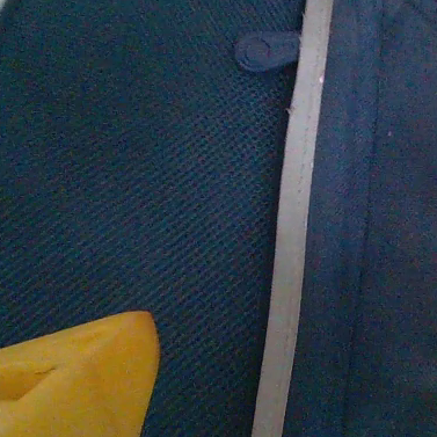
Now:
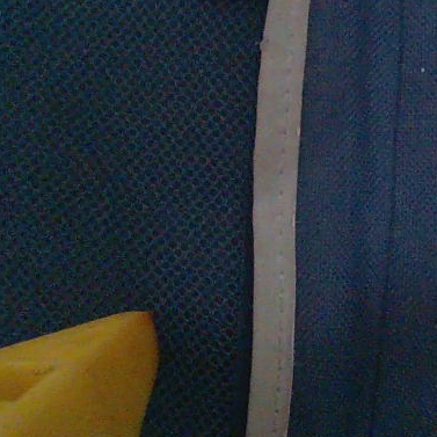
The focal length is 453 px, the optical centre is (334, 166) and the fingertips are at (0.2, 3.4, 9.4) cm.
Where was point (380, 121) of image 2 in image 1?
[362, 164]
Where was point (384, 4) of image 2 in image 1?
[366, 92]
